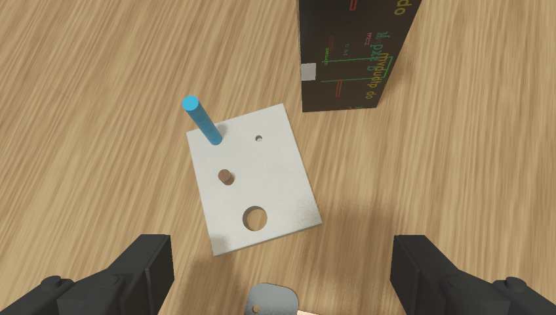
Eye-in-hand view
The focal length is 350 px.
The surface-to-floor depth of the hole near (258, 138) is 0.5 cm.
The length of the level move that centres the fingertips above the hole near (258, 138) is 7.1 cm.
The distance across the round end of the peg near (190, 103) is 0.8 cm.
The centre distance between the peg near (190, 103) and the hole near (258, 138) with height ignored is 2.6 cm.
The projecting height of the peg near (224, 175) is 1.0 cm.
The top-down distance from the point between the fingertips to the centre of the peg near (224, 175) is 5.6 cm.
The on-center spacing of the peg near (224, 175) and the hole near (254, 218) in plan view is 2.7 cm.
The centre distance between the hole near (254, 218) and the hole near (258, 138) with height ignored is 4.6 cm.
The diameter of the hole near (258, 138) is 0.4 cm.
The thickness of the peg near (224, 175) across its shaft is 0.7 cm.
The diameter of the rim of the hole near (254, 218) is 1.4 cm.
